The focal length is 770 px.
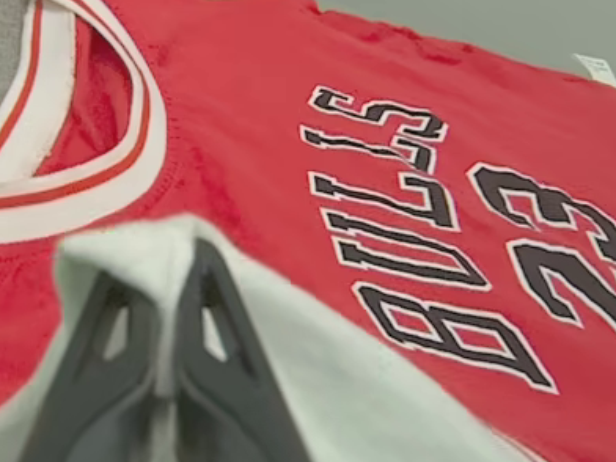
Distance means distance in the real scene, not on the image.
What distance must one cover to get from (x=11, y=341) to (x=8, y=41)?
0.490 feet

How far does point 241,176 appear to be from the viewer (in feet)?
0.904

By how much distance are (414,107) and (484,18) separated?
0.539m

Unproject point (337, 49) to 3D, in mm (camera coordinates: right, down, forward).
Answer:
(14, -91, 393)

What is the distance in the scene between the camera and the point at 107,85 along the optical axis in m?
0.281

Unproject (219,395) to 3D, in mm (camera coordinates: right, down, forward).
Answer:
(-9, 17, 78)

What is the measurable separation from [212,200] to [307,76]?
116 mm

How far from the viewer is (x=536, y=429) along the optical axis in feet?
0.840

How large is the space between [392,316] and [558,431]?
0.200 ft

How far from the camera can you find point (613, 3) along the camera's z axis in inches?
35.45

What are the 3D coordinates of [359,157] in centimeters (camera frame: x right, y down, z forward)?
(2.0, -3.0, 32.6)

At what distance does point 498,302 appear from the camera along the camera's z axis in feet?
0.967

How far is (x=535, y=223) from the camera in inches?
13.68

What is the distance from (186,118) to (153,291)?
21.0 centimetres

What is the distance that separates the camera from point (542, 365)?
282 millimetres

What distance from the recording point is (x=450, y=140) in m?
0.371

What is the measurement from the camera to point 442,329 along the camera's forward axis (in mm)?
270
